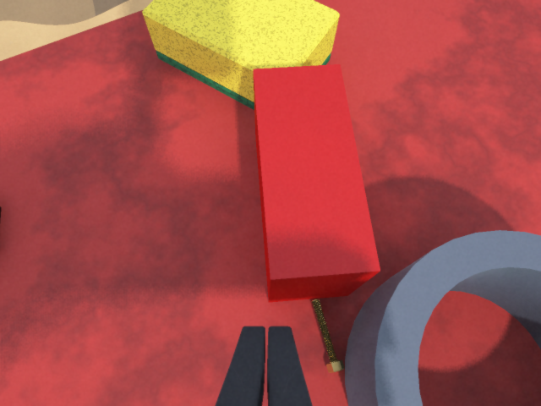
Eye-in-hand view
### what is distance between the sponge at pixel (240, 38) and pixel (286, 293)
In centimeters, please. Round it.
13

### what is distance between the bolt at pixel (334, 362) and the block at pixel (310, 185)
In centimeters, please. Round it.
8

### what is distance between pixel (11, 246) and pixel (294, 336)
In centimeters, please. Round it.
14

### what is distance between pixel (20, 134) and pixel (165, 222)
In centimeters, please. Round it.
10

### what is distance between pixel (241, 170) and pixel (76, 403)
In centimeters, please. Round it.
13

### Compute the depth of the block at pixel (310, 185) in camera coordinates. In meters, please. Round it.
0.14

